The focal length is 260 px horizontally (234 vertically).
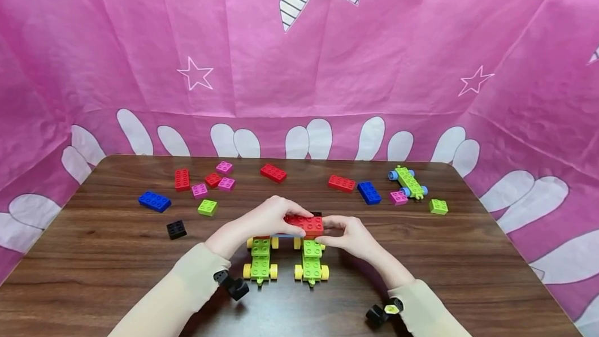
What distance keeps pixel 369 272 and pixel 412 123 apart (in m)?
0.413

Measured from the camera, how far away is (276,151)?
0.721 meters

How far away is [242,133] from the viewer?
2.188 ft

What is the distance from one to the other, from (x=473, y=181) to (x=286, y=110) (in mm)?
545

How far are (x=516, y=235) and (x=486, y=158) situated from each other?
0.205 m

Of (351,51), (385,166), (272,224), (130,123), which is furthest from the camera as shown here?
(385,166)

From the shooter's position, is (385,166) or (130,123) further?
(385,166)

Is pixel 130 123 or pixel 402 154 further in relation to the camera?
pixel 402 154

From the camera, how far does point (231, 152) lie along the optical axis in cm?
71.1

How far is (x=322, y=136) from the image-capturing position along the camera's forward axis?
694mm

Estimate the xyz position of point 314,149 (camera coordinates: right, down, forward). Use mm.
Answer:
(40, -57, 727)

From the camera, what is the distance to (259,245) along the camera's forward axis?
0.471 m

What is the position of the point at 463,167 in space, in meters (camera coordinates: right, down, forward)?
(0.456, -0.003, 0.749)

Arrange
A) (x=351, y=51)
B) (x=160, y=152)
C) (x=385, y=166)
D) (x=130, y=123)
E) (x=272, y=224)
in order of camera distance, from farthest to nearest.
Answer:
(x=385, y=166) → (x=160, y=152) → (x=130, y=123) → (x=351, y=51) → (x=272, y=224)

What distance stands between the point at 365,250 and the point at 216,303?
272mm

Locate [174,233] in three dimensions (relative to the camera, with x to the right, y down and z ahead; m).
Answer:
(-0.253, 0.146, 0.519)

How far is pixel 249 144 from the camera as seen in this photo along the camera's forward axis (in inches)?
27.20

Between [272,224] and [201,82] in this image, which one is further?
[201,82]

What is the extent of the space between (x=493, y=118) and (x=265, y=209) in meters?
0.582

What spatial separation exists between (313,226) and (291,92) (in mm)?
328

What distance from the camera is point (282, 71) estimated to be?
20.96 inches

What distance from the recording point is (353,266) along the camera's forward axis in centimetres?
52.1

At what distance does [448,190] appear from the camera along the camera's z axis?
0.707 meters
